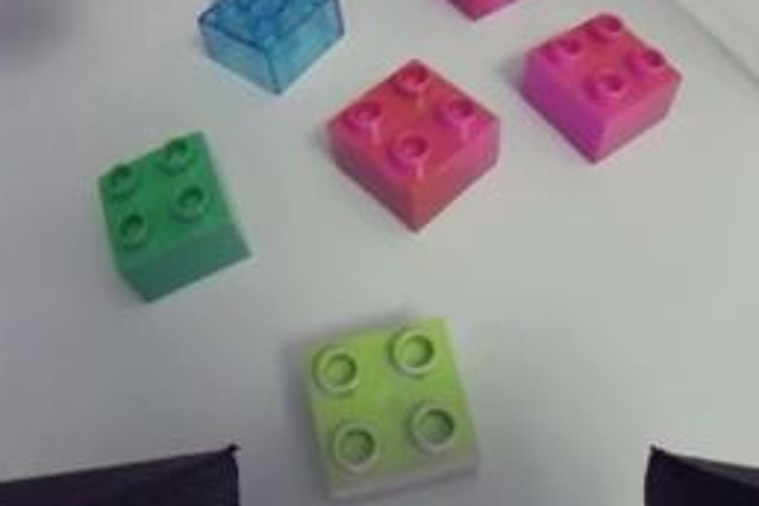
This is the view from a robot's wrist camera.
the lime brick physical width = 31 millimetres
